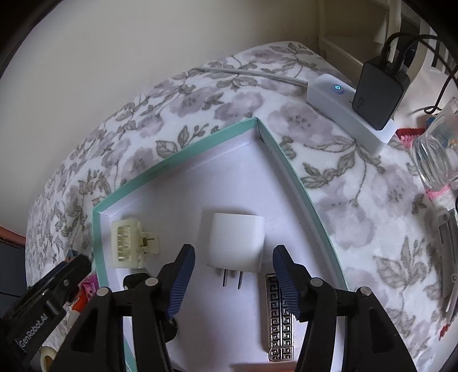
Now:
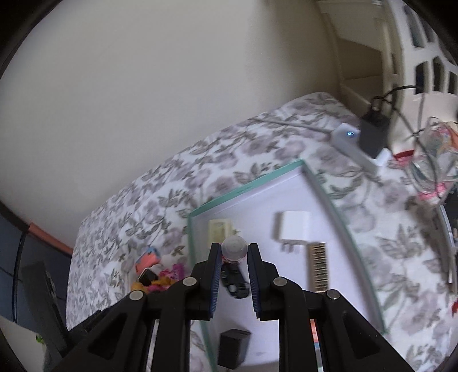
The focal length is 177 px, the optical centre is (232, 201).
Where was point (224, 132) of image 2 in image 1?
[155, 89]
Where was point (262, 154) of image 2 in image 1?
[198, 113]
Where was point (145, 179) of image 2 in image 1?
[72, 157]
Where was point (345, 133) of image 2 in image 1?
[331, 86]
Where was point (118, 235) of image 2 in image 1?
[50, 229]
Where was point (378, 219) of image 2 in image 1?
[378, 227]
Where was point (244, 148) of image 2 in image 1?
[174, 106]
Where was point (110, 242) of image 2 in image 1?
[46, 238]
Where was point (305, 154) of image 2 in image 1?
[263, 112]
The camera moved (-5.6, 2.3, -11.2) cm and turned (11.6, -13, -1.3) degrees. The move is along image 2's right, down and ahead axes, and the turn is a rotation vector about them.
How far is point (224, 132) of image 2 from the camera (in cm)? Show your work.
Same point in image 1: (155, 89)
Lens distortion: too large to triangulate
Depth ≈ 45.9 cm
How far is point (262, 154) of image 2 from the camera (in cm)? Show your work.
Same point in image 1: (198, 113)
Lens distortion: too large to triangulate
Depth ≈ 35.7 cm
